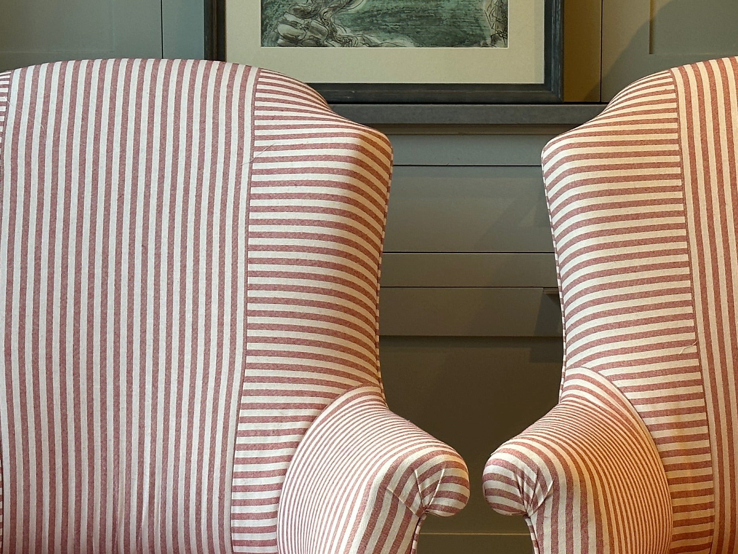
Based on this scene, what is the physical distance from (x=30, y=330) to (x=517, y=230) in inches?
30.1

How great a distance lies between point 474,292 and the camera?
210cm

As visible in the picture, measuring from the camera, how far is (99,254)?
1.73 meters

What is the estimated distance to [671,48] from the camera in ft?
7.48

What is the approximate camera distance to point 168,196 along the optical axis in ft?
5.69

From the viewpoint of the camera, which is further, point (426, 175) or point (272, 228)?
point (426, 175)

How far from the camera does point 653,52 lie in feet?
7.48

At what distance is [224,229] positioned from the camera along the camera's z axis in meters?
1.72

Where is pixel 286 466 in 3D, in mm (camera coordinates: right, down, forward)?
(-101, 233, 1651)

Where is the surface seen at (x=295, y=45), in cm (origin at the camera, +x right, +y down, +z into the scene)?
(-12, -38, 227)

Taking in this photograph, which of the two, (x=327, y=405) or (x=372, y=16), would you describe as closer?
(x=327, y=405)

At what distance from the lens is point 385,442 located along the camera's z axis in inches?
55.7

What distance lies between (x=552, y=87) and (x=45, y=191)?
880 millimetres

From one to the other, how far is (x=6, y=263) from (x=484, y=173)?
744mm

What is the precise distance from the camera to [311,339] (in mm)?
1685

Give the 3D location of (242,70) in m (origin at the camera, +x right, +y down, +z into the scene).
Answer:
(-0.17, -0.27, 1.81)

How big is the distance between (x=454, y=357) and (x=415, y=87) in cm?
46

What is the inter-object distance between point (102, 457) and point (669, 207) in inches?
30.6

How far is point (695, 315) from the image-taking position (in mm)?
1665

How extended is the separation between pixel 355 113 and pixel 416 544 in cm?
78

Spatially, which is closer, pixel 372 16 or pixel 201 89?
pixel 201 89
